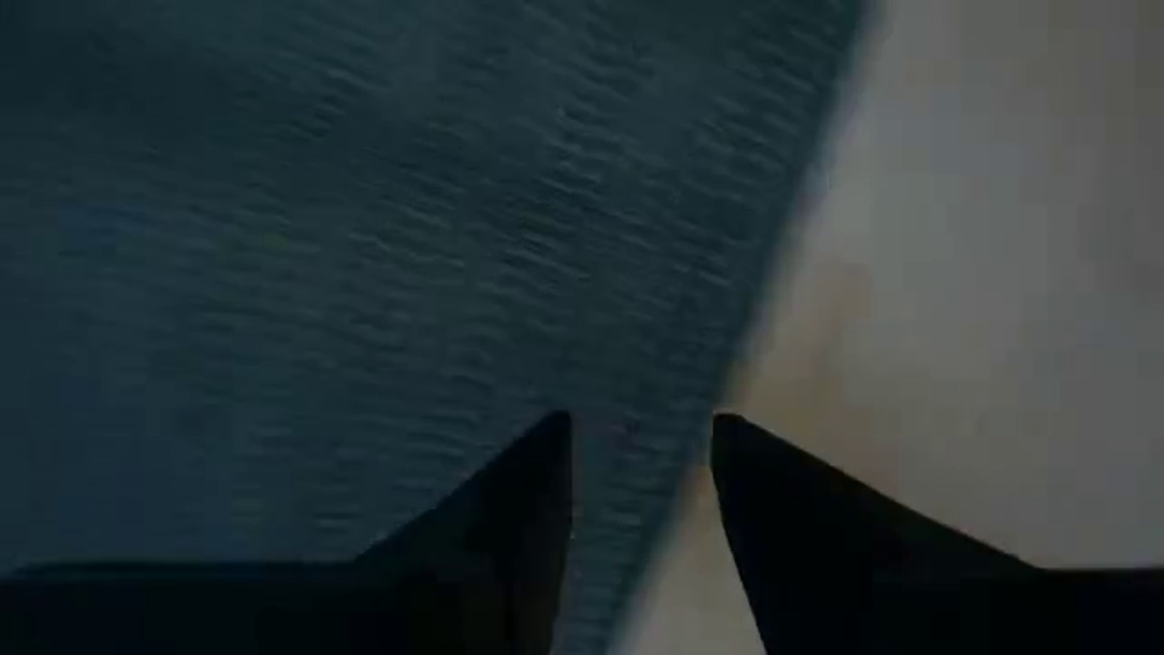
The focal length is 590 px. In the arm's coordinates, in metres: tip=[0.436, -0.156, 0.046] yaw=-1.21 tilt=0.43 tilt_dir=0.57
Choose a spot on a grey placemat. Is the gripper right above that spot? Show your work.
Grey placemat: at (506, 275)
Where the gripper would land: (642, 420)
Gap right in the picture ~ -0.033 m
Gap up in the picture ~ 0.036 m
Picture right, in the arm's axes = (cos(yaw), sin(yaw)) = (cos(-1.21), sin(-1.21)) = (0.353, -0.936)
Picture up, in the arm's axes = (-sin(yaw), cos(yaw)) = (0.936, 0.353)
Move = gap right * picture right + gap up * picture up = -0.033 * (0.353, -0.936) + 0.036 * (0.936, 0.353) = (0.022, 0.044) m
New position = tip + move = (0.436, -0.156) + (0.022, 0.044) = (0.458, -0.112) m
Length of the move = sqrt(0.022**2 + 0.044**2) = 0.049 m
Lined up (within 0.02 m)? 0.049 >= 0.02, so no
